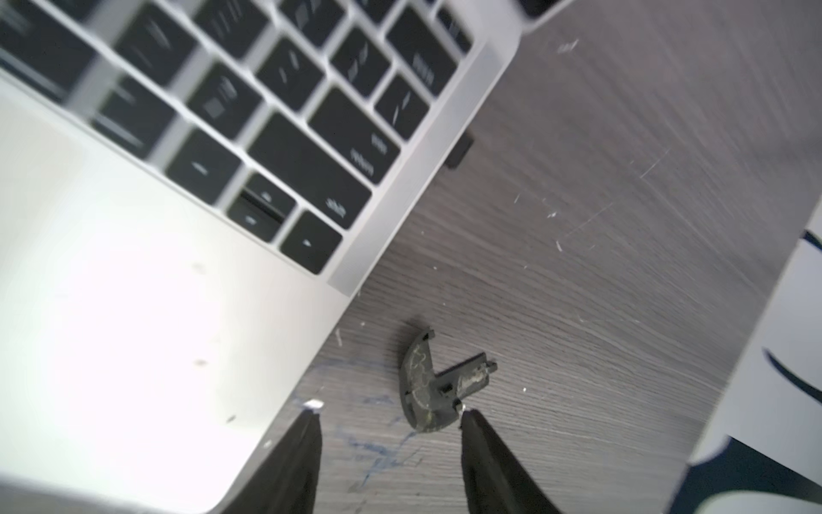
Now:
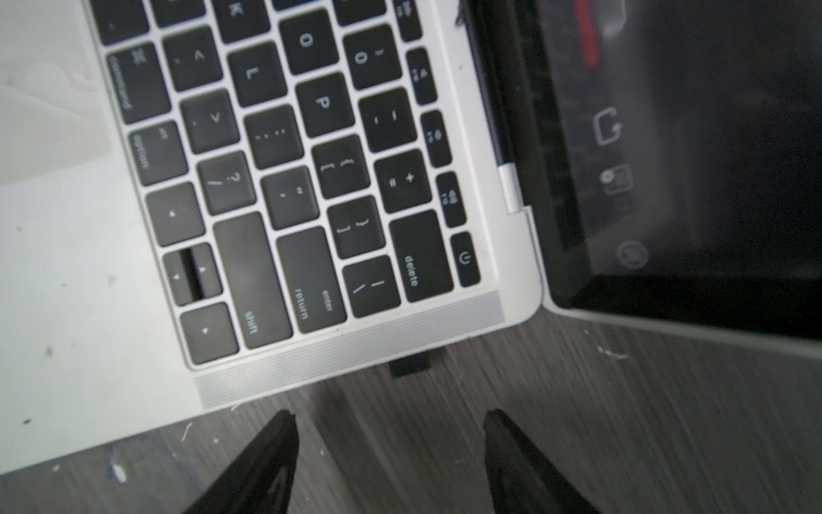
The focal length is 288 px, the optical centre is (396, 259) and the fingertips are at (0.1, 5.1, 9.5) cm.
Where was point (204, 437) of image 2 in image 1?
[353, 328]
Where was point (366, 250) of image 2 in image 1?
[379, 76]
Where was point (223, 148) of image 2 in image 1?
[191, 64]
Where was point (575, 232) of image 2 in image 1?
out of view
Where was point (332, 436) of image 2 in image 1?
[436, 252]
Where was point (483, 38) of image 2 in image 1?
out of view
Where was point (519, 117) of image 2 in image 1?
out of view
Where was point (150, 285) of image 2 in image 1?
[236, 244]
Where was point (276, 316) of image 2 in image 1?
[350, 188]
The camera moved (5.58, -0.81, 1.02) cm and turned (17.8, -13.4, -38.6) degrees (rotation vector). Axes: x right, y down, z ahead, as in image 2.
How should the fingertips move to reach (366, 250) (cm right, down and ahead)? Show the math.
Match in image 1: (379, 76)
Lens distortion: small
Without the rotation = (379, 76) rotated by (-17.8, 13.4, 38.6) degrees = (523, 219)
Parallax in x = 523 - 366 = 157 px
Pixels from centre = 523 - 396 = 127 px
Depth = (focal length * move right - pixels from centre * move ahead) / parallax = (288 * 5.58 - 127 * 1.02) / 157 = (1607.04 - 129.54) / 157 = 1477.5 / 157 = 9.4 cm
Right of the camera = (x - centre x) * depth / focal length = (366 - 396) * 9.4 / 288 = -1.0 cm
Down from the camera = (y - centre y) * depth / focal length = (250 - 259) * 9.4 / 288 = -0.3 cm
From the fingertips = (right, down, depth) - fingertips = (-1.0, -0.3, 9.4) - (0.1, 5.1, 9.5) = (-1.1, -5.4, -0.1) cm
Would closing now pinch that exact spot? no
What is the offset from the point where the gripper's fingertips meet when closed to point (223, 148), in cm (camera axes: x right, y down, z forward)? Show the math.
Match in image 1: (191, 64)
Lens distortion: small
Without the rotation = (191, 64) rotated by (-17.8, 13.4, 38.6) degrees = (397, 135)
Parallax in x = 397 - 223 = 174 px
Pixels from centre = 397 - 396 = 1 px
Depth = (focal length * move right - pixels from centre * move ahead) / parallax = (288 * 5.58 - 1 * 1.02) / 174 = (1607.04 - 1.02) / 174 = 1606.02 / 174 = 9.2 cm
Right of the camera ~ -5.5 cm
Down from the camera ~ -3.3 cm
From the fingertips = (right, down, depth) - fingertips = (-5.5, -3.3, 9.2) - (0.1, 5.1, 9.5) = (-5.6, -8.4, -0.3) cm
Would closing now pinch that exact spot? no
